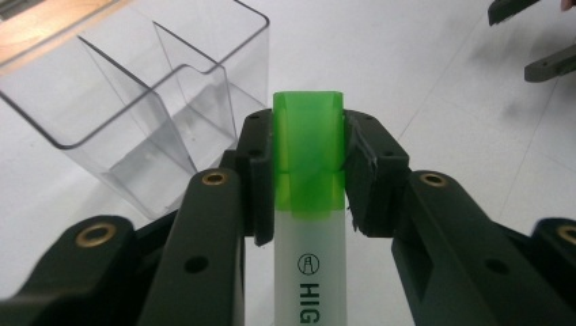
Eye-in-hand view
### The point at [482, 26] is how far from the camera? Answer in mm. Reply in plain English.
The point at [482, 26] appears at a camera distance of 324 mm.

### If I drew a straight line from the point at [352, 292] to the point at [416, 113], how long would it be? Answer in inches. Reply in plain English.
The distance of the point at [352, 292] from the point at [416, 113] is about 6.4 in.

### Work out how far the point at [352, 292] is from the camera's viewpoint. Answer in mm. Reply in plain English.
Seen from the camera, the point at [352, 292] lies at a depth of 190 mm.

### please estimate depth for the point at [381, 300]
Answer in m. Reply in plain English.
The point at [381, 300] lies at roughly 0.188 m from the camera.

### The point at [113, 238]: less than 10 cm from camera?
yes

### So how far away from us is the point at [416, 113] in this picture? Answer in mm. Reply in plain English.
The distance from the camera to the point at [416, 113] is 261 mm.

